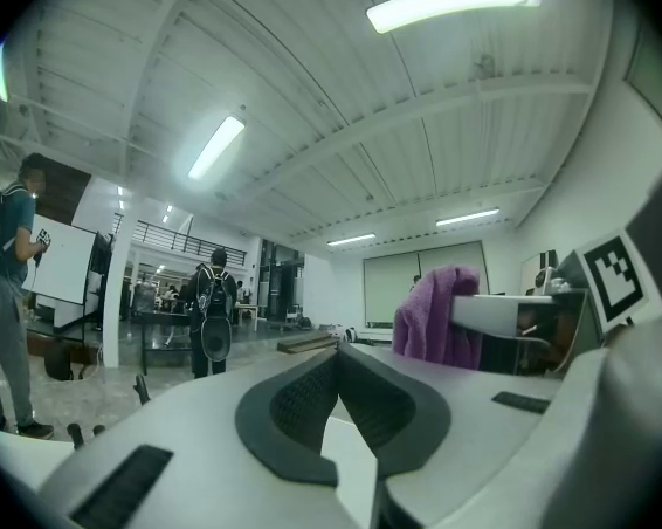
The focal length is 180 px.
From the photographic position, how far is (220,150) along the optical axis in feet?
4.732

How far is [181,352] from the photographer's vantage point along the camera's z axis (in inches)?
89.54

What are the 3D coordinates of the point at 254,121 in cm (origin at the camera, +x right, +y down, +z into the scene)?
(-80.2, -148.1, 145.8)

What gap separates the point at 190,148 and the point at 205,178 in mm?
600

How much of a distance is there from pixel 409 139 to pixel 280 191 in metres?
2.018

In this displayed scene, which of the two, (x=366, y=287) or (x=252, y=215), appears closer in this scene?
(x=252, y=215)

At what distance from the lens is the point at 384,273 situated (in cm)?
495.0

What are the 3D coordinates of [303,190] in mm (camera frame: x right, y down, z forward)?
(-442, -1188, 2692)

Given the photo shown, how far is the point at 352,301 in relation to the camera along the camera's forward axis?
508.6cm

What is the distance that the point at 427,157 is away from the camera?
1.943m

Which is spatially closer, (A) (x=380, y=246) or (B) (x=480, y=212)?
(B) (x=480, y=212)

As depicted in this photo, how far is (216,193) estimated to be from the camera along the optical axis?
6.957ft

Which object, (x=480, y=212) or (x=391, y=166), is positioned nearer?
(x=391, y=166)

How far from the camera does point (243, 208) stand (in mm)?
3127

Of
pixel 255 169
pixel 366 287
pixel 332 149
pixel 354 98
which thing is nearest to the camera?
pixel 354 98

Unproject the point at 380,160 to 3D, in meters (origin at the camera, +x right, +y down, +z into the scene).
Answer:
(0.648, -1.363, 2.082)

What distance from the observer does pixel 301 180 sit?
247.5 centimetres

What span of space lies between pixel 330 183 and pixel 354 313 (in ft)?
12.024

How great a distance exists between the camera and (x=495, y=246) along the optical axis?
12.075 ft

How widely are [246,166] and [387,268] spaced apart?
423.1cm

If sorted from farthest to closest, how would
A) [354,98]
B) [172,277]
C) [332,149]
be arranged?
[172,277], [332,149], [354,98]

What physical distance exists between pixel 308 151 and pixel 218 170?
134.5 cm

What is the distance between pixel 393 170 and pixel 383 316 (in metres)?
3.748
